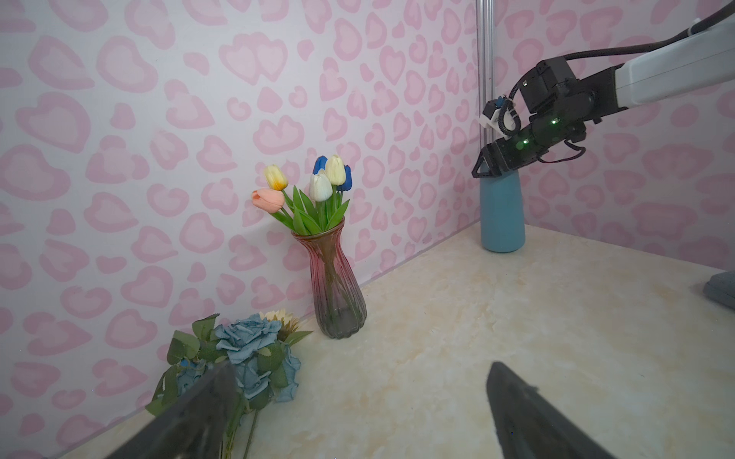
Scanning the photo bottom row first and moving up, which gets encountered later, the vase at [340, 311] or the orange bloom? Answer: the orange bloom
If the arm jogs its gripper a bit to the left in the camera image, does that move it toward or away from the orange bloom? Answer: toward
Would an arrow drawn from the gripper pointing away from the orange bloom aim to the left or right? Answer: right
